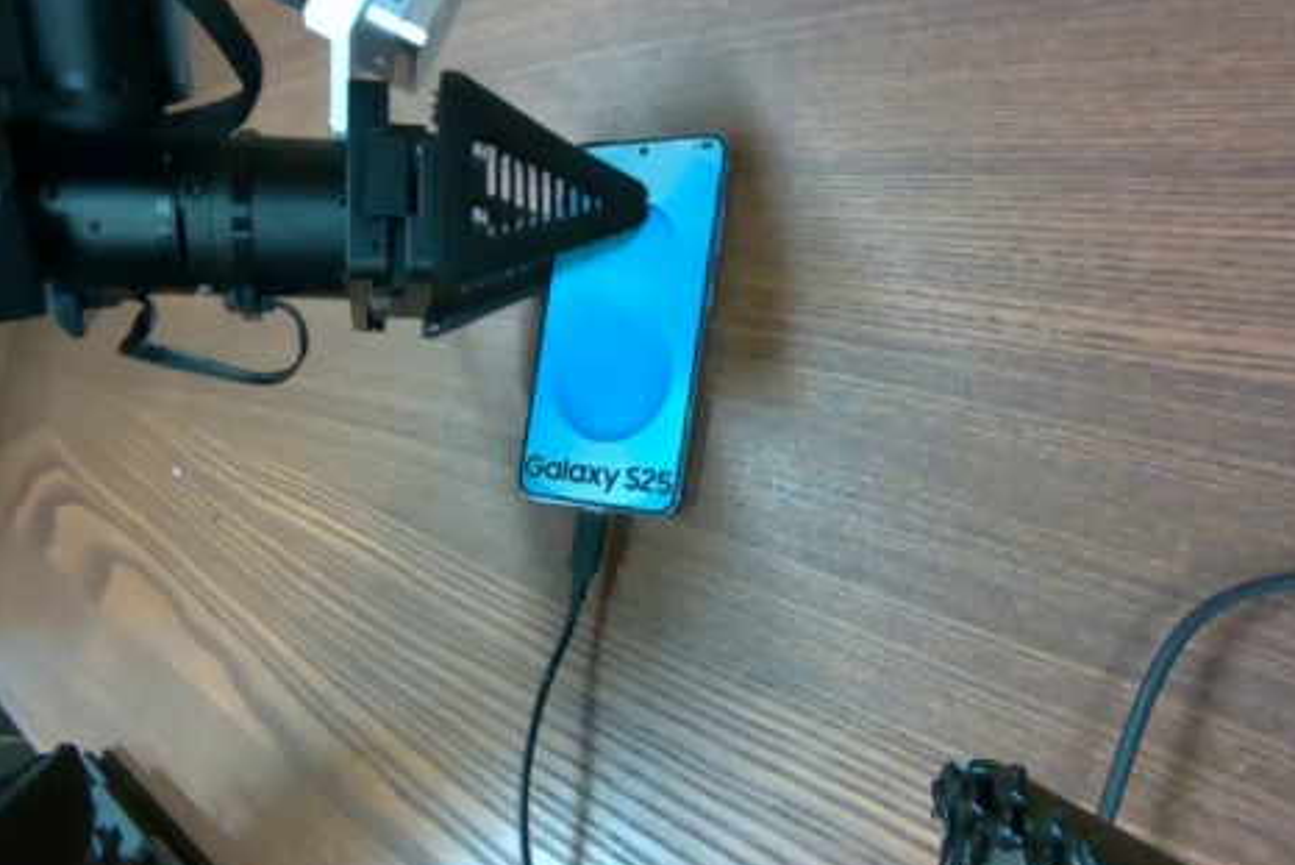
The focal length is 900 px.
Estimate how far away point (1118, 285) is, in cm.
24.8
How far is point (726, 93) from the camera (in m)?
0.347
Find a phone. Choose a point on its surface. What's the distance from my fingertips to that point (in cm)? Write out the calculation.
Where the fingertips would meet: at (517, 801), depth ≈ 9.5 cm
Phone: at (618, 374), depth ≈ 35.2 cm
Forward = object depth − fingertip depth = 35.2 − 9.5 = 25.7 cm
Right of the fingertips ≈ 3.9 cm
Down from the fingertips ≈ -7.2 cm
Distance = √(forward² + right² + down²) = √(25.7² + 3.9² + (-7.2)²) = 27.0 cm
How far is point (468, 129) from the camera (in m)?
0.278
